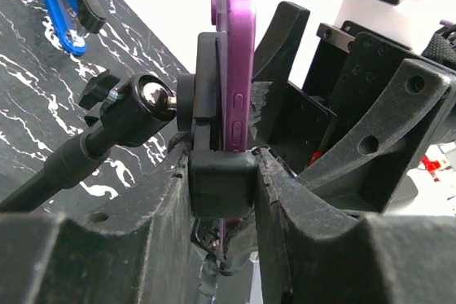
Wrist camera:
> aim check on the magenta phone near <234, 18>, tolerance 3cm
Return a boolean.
False
